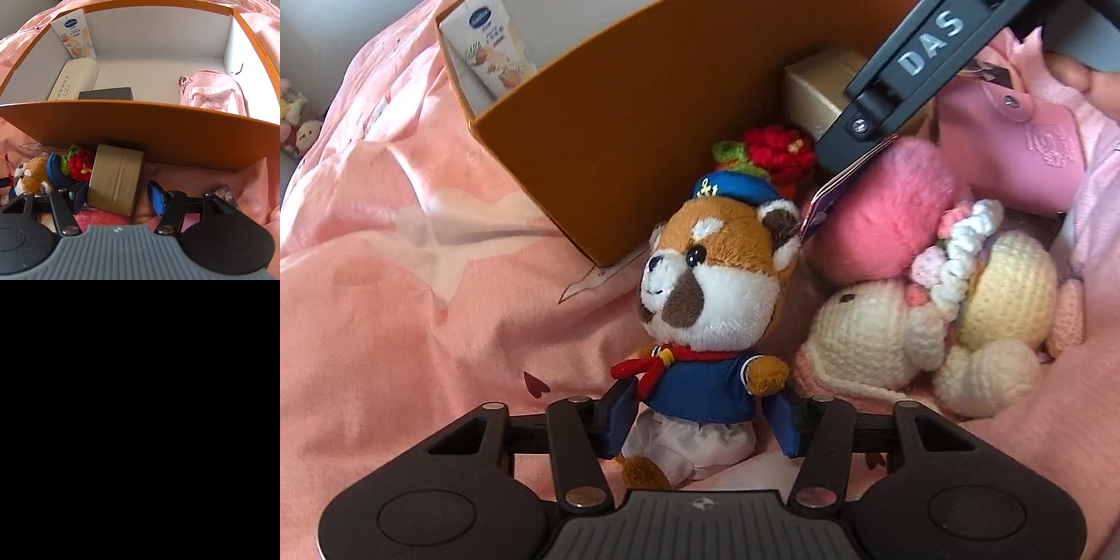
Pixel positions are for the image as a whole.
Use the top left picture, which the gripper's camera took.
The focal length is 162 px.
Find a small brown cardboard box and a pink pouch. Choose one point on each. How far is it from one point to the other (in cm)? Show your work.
Small brown cardboard box: pixel (116, 177), depth ~ 13.8 cm
Pink pouch: pixel (213, 95), depth ~ 16.1 cm
Gap in the image plane ~ 14.3 cm
Depth gap = 16.1 - 13.8 = 2.3 cm
Total distance = sqrt(gap in the image plane**2 + depth gap**2) = sqrt(14.3**2 + 2.3**2) = 14.5 cm
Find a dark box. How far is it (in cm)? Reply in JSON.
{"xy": [106, 93], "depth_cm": 20.6}
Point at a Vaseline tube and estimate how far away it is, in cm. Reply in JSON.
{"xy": [75, 35], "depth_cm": 22.7}
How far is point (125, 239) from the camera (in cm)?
4.9
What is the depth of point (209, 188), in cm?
15.6
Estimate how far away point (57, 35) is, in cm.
21.7
